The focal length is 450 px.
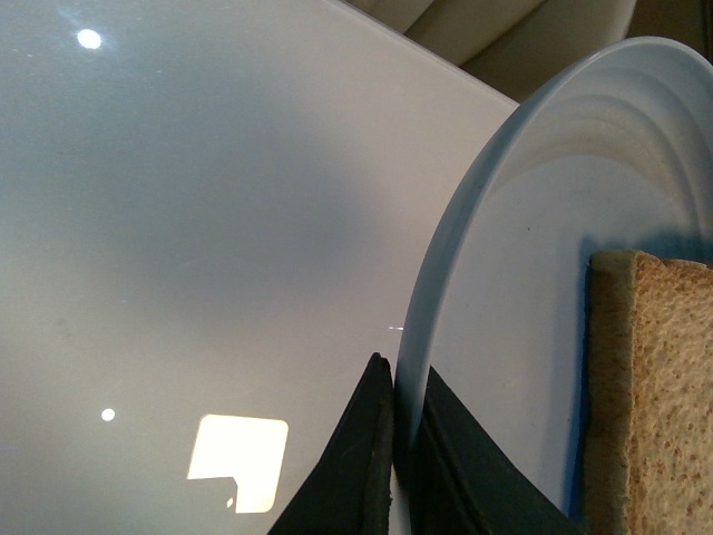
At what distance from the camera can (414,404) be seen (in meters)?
0.081

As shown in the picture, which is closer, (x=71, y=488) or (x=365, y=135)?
(x=71, y=488)

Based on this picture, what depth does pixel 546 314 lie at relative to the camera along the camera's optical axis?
0.446 feet

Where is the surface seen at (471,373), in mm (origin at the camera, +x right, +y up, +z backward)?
(31, -27, -118)

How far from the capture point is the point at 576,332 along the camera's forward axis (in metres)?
0.143

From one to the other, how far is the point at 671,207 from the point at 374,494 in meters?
0.174

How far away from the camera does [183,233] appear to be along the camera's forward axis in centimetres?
33.0

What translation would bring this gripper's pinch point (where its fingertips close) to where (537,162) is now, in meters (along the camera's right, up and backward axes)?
(0.045, 0.054, -0.029)

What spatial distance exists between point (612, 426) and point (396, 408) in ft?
0.297

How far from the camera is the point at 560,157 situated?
13.7 cm

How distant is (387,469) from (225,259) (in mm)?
299

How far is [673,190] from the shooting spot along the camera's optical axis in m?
0.172

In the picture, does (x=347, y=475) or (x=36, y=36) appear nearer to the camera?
(x=347, y=475)

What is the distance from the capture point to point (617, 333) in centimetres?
13.9

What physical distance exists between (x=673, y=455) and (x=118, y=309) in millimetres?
310

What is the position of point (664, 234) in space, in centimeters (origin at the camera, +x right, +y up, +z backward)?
(12.1, 1.5, -17.3)

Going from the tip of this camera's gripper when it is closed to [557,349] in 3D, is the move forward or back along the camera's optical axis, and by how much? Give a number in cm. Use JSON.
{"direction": "forward", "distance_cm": 3.6}

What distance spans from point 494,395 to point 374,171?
0.331 m

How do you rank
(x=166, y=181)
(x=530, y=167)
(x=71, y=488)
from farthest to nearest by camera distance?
(x=166, y=181) > (x=71, y=488) > (x=530, y=167)

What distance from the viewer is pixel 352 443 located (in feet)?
0.236

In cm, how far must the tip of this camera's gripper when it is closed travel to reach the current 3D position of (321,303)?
28.4

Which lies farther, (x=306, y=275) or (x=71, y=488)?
(x=306, y=275)

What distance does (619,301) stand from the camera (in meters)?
0.142

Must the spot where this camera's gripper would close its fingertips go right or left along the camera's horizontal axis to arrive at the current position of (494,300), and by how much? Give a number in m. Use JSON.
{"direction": "right", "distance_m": 0.029}

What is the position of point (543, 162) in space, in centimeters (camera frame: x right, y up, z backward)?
(5.6, 3.3, -13.3)

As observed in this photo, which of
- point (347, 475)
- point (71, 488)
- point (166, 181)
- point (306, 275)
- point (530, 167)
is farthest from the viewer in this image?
point (306, 275)

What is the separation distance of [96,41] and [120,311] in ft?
0.634
